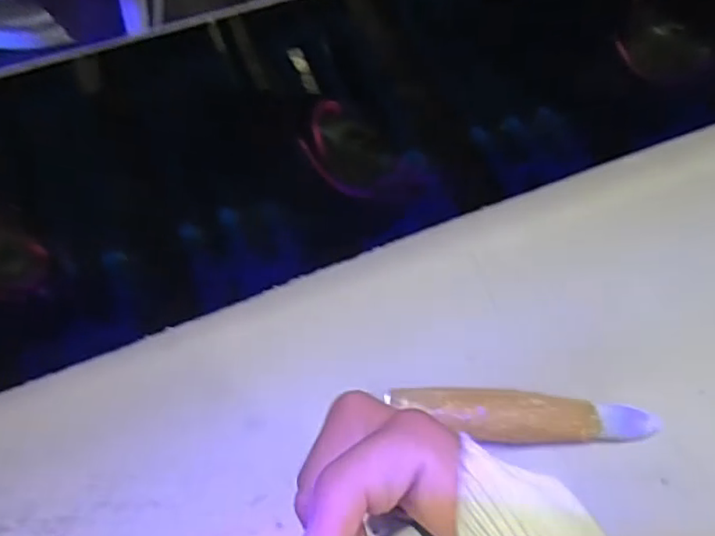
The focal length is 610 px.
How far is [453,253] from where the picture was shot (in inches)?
17.09

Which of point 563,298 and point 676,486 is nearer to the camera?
point 676,486

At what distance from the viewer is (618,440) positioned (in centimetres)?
37.7

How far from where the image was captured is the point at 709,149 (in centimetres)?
48.6

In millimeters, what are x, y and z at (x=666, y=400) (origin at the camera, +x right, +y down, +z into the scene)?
(201, 87, 397)

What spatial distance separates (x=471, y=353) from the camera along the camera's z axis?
16.01 inches

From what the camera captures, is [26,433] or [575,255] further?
[575,255]

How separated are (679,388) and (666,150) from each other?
0.650ft

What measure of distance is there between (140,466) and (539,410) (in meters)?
0.24

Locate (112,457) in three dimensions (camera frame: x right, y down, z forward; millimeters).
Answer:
(-150, 116, 374)

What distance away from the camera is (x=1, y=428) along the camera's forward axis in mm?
377

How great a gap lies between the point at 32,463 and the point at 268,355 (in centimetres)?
15.5

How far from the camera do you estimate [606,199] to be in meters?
0.47

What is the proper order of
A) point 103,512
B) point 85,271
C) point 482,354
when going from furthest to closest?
point 85,271, point 482,354, point 103,512

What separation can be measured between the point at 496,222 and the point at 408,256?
7.1 centimetres

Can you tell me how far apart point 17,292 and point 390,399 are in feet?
0.86

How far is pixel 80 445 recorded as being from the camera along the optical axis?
37.6 cm

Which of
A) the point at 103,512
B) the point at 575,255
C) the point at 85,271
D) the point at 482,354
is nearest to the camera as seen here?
the point at 103,512

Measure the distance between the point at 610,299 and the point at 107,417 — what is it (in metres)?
0.35

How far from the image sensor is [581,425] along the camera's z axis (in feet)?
1.23

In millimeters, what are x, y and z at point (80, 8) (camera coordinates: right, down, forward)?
(-190, -179, 421)

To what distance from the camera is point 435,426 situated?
0.17m

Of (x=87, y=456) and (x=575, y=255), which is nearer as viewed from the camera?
(x=87, y=456)
